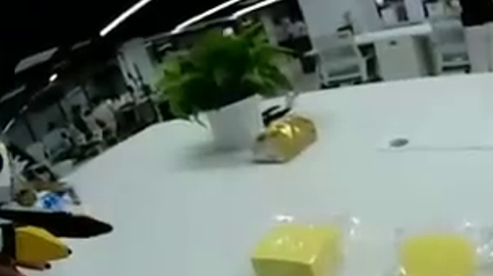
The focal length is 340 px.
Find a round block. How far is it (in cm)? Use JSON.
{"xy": [436, 270], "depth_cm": 28.3}
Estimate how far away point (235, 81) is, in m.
0.832
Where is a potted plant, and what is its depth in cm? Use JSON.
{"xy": [228, 85], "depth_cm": 83.3}
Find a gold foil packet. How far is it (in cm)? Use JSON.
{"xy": [285, 138], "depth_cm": 73.6}
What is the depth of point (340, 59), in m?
3.379
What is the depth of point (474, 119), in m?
0.641
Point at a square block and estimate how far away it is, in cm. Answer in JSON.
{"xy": [296, 258], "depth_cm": 35.8}
